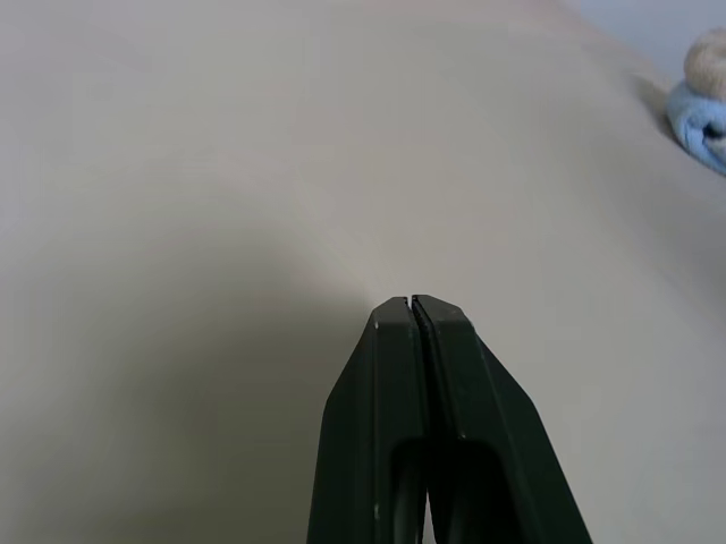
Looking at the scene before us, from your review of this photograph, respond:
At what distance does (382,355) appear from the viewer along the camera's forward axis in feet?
0.224

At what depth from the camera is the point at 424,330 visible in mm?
76

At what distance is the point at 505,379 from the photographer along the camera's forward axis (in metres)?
0.067

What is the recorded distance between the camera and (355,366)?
0.070m

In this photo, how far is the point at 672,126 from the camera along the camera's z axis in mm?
396

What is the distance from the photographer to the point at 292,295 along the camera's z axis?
0.121 metres

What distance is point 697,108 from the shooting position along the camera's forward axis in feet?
1.218

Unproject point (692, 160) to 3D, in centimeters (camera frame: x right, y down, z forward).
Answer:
(26.8, -9.3, 35.9)

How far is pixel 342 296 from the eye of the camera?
0.416ft

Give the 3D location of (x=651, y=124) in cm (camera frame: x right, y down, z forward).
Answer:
(25.2, -13.1, 38.6)

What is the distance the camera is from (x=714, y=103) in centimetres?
36.3

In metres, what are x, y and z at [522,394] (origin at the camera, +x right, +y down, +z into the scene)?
(0.023, 0.018, 0.065)
